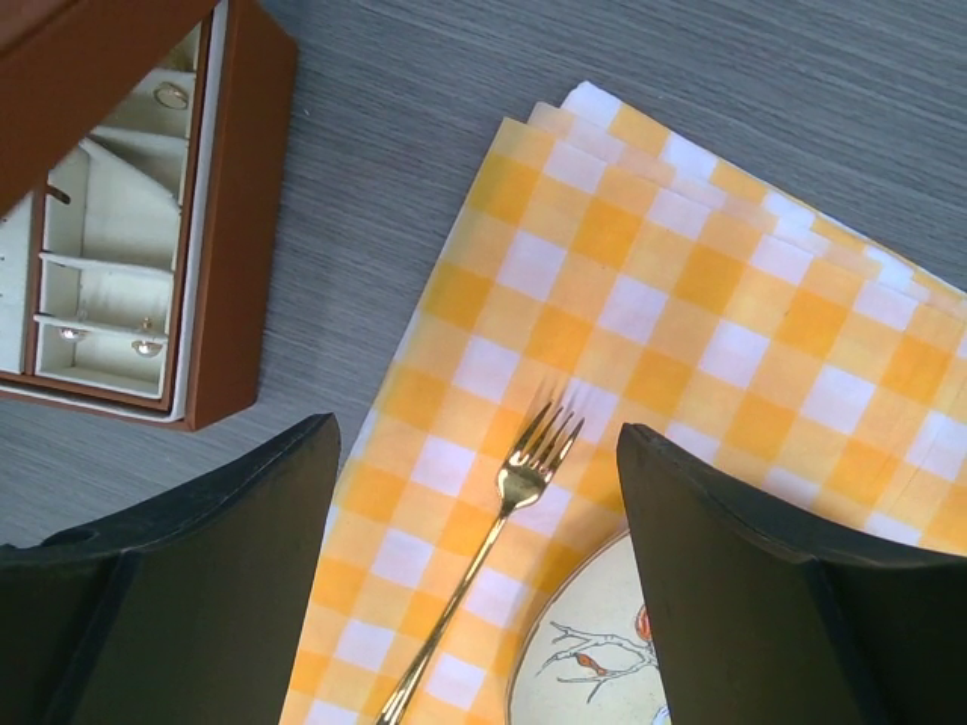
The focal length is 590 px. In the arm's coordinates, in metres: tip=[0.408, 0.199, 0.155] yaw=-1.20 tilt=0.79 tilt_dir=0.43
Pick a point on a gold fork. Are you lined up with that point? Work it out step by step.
Gold fork: pixel (535, 456)
Where the gripper would land, going straight down: (496, 377)
Gap right in the image ≈ 0.019 m
Gap up in the image ≈ -0.037 m
Image right, in the arm's axes = (cos(yaw), sin(yaw)) = (cos(-1.20), sin(-1.20)) = (0.362, -0.932)
Image up, in the arm's axes = (-sin(yaw), cos(yaw)) = (0.932, 0.362)
Move = gap right × image right + gap up × image up = 0.019 × (0.362, -0.932) + (-0.037) × (0.932, 0.362) = (-0.028, -0.031) m
Target = tip + move = (0.408, 0.199) + (-0.028, -0.031) = (0.380, 0.168) m
Length of the move = √((-0.028)² + (-0.031)²) = 0.042 m
Lined up (within 0.02 m)? 0.042 ≥ 0.02, so no
